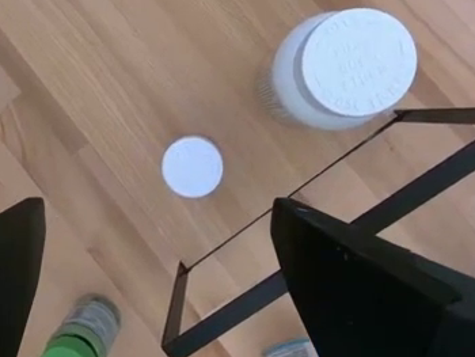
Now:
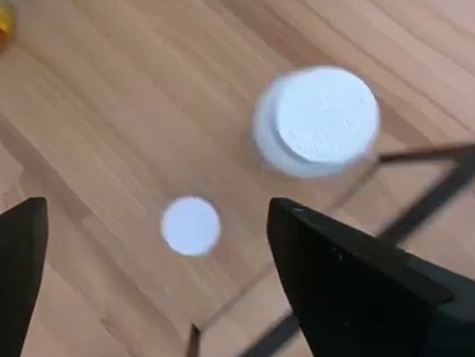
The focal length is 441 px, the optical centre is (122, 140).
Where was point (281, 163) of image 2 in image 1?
[300, 111]
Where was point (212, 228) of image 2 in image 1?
[214, 171]
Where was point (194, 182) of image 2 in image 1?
[199, 120]
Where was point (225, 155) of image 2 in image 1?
[234, 95]
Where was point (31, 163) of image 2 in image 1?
[28, 85]
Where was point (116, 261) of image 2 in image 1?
[108, 193]
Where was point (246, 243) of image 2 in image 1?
[244, 188]
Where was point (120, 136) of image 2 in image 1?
[124, 65]
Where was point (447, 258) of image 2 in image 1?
[443, 220]
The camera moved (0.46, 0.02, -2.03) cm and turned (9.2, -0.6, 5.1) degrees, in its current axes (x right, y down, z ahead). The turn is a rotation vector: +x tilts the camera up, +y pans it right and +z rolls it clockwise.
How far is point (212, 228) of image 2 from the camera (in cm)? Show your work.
Same point in image 1: (214, 171)
Lens distortion: small
Without the rotation = (214, 171) rotated by (-9.2, 0.6, -5.1) degrees = (227, 235)
Disparity in x = 227 - 212 = 15 px
Pixels from centre = 227 - 122 = 105 px
Depth = (focal length · move right - pixels from centre · move ahead) / disparity = (441 · 0.46 - 105 · (-2.03)) / 15 = (202.86 - (-213.15)) / 15 = 416.01 / 15 = 27.7 cm
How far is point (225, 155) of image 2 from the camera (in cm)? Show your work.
Same point in image 1: (234, 95)
Lens distortion: small
Without the rotation = (234, 95) rotated by (-9.2, 0.6, -5.1) degrees = (237, 156)
Disparity in x = 237 - 225 = 12 px
Pixels from centre = 237 - 122 = 115 px
Depth = (focal length · move right - pixels from centre · move ahead) / disparity = (441 · 0.46 - 115 · (-2.03)) / 12 = (202.86 - (-233.45)) / 12 = 436.31 / 12 = 36.4 cm
